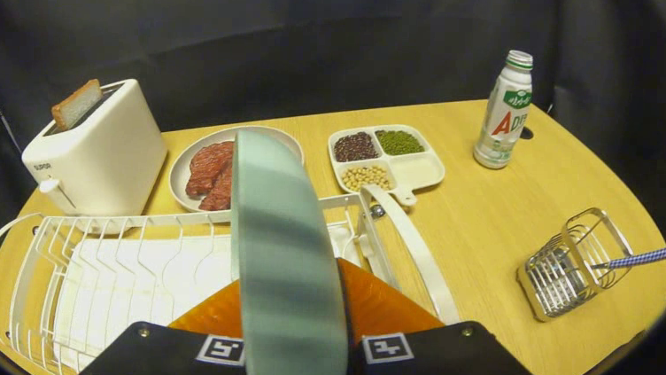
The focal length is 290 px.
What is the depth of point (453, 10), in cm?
58.1
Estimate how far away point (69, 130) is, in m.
0.25
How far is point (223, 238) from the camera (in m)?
0.31
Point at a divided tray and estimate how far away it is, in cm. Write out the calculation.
Position in the image: (383, 160)
Opposite edges: (331, 165), (444, 165)
Size in pixels = 444 - 331 = 113 px
Real size ≈ 16.2 cm
Depth = focal length * real size / size in pixels = 290 * 16.2 / 113 = 41.6 cm
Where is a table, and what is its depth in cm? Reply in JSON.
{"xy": [498, 227], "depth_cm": 29.5}
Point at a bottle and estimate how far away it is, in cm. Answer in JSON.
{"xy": [505, 113], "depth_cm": 32.3}
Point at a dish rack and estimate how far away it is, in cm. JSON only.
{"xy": [90, 262], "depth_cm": 25.8}
